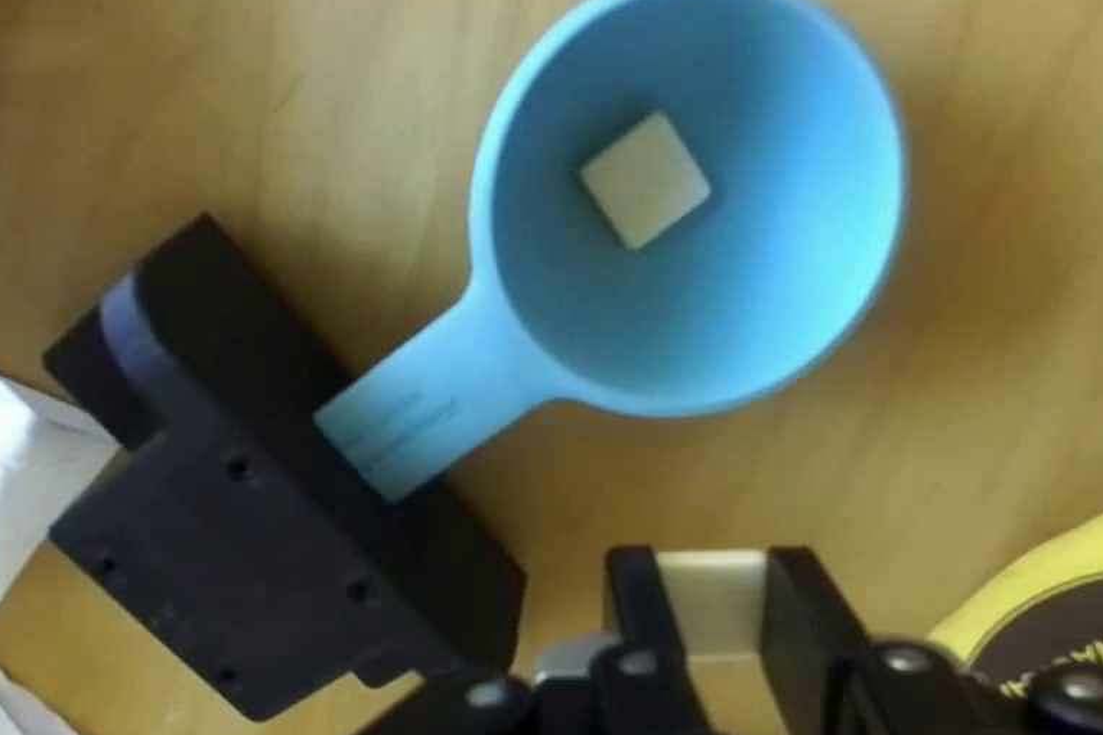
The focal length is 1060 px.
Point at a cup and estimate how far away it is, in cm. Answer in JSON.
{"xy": [670, 328], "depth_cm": 19.5}
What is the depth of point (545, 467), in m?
0.228
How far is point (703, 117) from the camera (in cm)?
19.3
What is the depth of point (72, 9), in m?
0.193
